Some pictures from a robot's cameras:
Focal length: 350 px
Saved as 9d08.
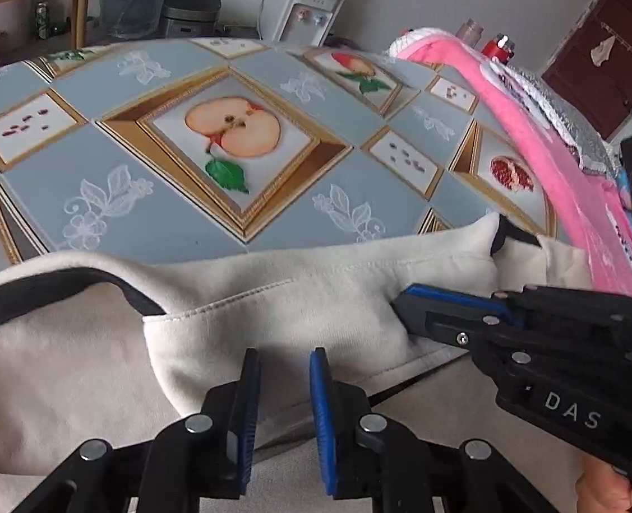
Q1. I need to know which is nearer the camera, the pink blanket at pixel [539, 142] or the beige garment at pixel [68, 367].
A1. The beige garment

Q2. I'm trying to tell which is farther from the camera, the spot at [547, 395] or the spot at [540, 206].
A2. The spot at [540, 206]

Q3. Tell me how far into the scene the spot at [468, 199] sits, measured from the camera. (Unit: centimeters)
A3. 29.1 cm

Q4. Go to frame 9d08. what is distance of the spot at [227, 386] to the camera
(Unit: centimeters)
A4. 9.3 cm

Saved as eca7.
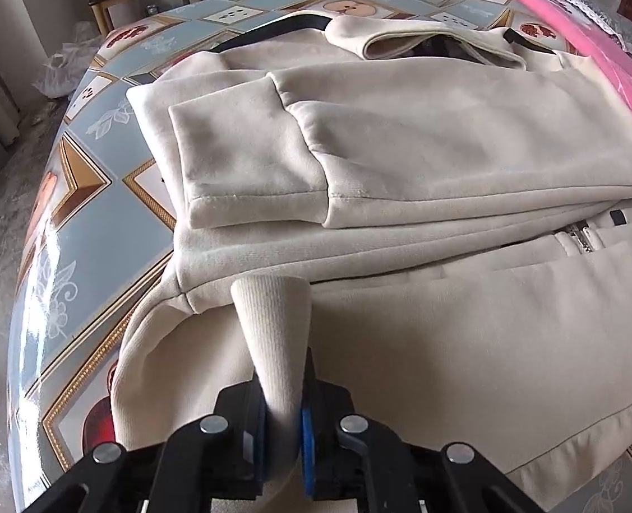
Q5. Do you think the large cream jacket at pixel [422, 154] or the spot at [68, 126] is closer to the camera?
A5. The large cream jacket at pixel [422, 154]

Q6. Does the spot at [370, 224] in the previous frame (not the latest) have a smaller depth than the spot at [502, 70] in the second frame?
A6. Yes

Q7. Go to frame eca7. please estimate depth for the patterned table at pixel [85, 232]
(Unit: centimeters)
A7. 17.1 cm

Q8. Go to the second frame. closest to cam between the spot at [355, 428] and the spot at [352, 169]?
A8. The spot at [355, 428]

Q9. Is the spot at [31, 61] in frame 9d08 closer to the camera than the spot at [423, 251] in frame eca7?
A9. No

